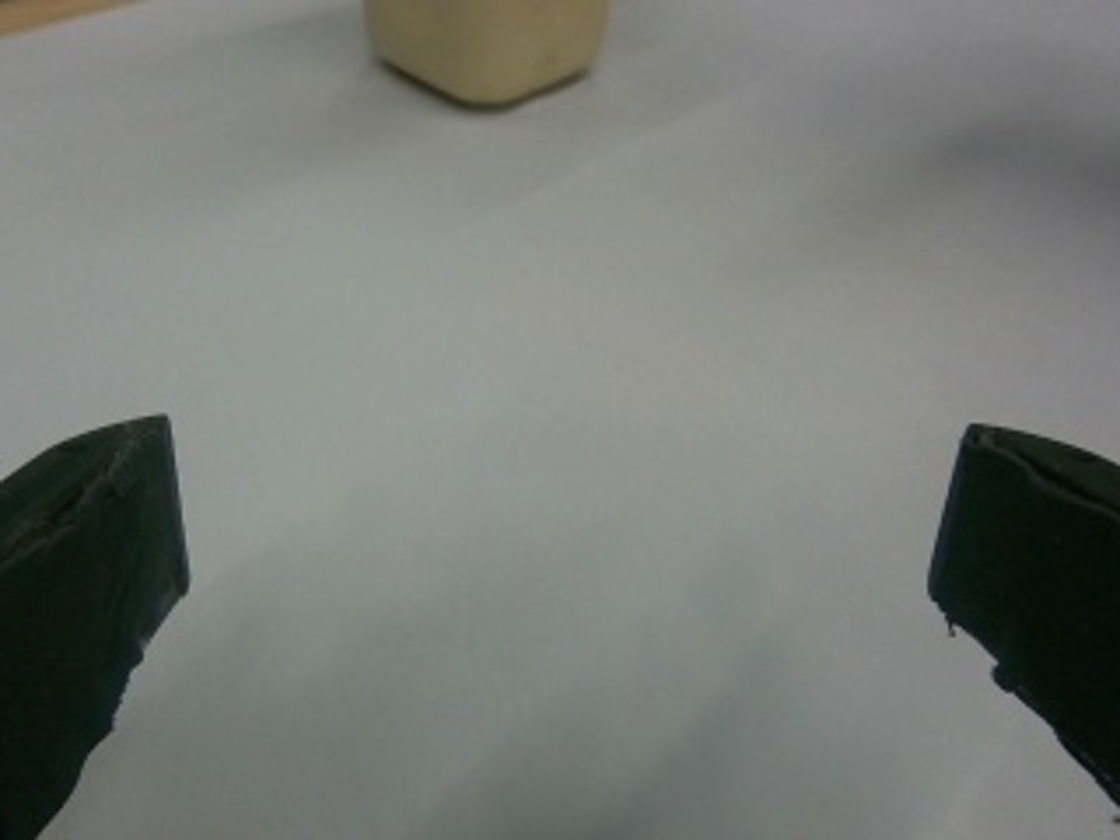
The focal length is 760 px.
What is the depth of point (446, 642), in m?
0.159
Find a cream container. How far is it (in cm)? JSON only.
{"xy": [488, 47], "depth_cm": 28.4}
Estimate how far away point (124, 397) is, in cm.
19.9
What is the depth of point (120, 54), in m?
0.331
